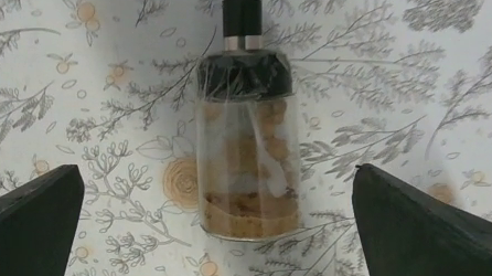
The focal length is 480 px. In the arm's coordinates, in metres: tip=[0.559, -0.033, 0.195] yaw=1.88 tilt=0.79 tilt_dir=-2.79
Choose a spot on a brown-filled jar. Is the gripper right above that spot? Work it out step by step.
Brown-filled jar: pixel (247, 141)
Spot straight below the gripper: (226, 126)
Gap right in the picture ≈ 0.012 m
Gap up in the picture ≈ -0.008 m
Picture right, in the arm's axes = (cos(yaw), sin(yaw)) = (cos(1.88), sin(1.88)) = (-0.304, 0.953)
Picture up, in the arm's axes = (-sin(yaw), cos(yaw)) = (-0.953, -0.304)
Move = gap right × picture right + gap up × picture up = 0.012 × (-0.304, 0.953) + (-0.008) × (-0.953, -0.304) = (0.004, 0.014) m
New position = tip + move = (0.559, -0.033) + (0.004, 0.014) = (0.563, -0.019) m
Length of the move = √(0.004² + 0.014²) = 0.015 m
Lined up (within 0.02 m)? 0.015 < 0.02, so yes
